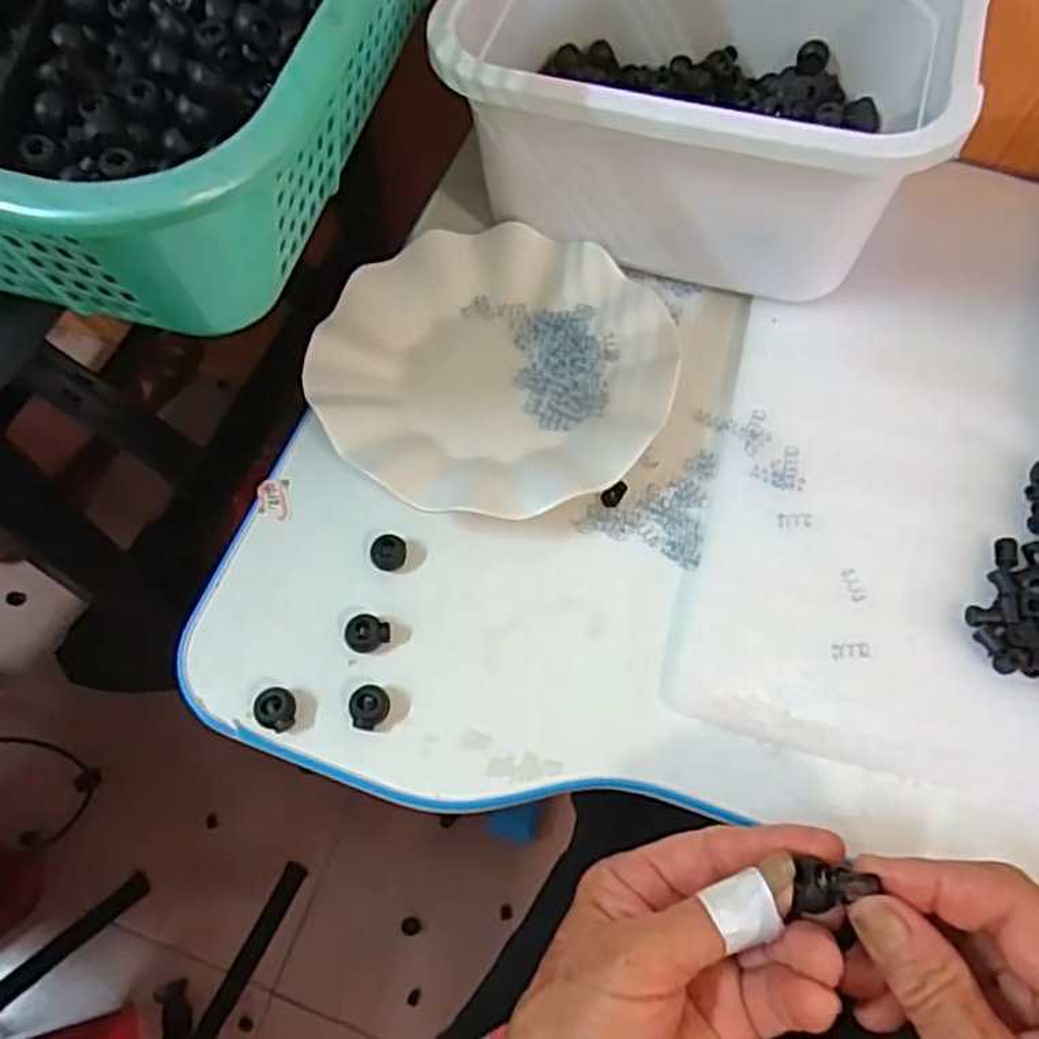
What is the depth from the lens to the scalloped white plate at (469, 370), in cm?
41.5
